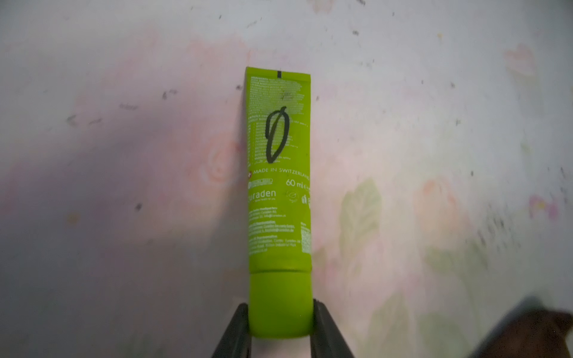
A grasp on the lime-green plastic toothpaste tube at (x=278, y=186) requires a jaw opening of about 1.2 in.
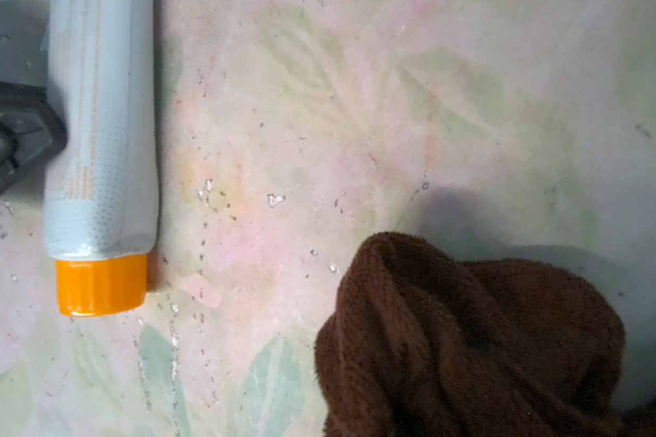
A grasp on the orange cap at (x=101, y=285) requires a jaw opening of about 0.8 in.
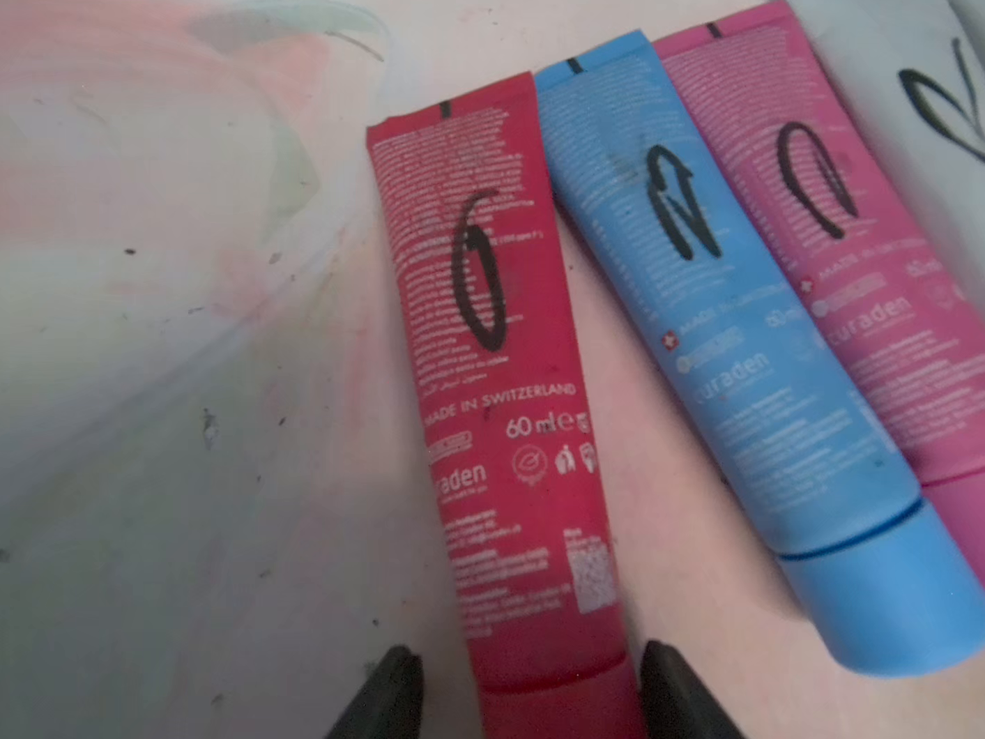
A grasp on the blue tube at (x=730, y=343) requires a jaw opening of about 1.2 in.
